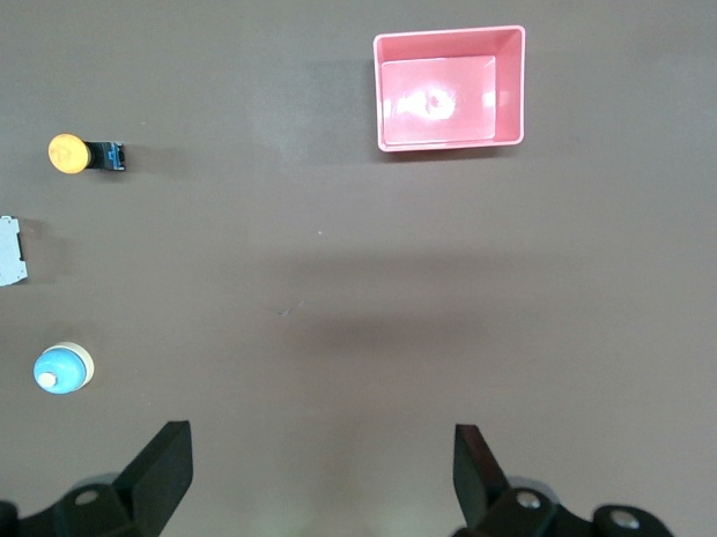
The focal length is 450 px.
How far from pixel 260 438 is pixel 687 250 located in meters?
0.585

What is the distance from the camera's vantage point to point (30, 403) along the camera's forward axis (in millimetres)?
586

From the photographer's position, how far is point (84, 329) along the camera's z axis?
564 millimetres

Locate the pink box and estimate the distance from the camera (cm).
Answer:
[446, 87], 49.9 cm

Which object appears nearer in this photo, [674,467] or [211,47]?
[211,47]

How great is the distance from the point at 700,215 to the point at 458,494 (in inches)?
21.79

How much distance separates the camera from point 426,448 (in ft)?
1.946

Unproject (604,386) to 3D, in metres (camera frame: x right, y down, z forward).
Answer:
(0.317, 0.152, 0.572)

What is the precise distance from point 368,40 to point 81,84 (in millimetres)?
329

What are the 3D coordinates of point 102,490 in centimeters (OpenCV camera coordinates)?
(-6.3, 5.5, 10.8)

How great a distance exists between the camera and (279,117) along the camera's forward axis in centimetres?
51.0

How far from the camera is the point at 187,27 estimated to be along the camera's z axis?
492 mm

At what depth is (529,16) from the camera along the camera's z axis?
486mm

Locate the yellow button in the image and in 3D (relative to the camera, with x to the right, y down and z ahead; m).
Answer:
[71, 154], at (-0.288, -0.115, 0.444)

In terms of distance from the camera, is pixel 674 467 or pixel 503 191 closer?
pixel 503 191

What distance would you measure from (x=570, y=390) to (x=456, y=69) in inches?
16.55

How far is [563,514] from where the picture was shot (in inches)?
4.13

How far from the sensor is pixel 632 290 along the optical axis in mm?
546

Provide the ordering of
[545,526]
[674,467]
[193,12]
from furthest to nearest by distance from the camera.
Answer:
[674,467] → [193,12] → [545,526]
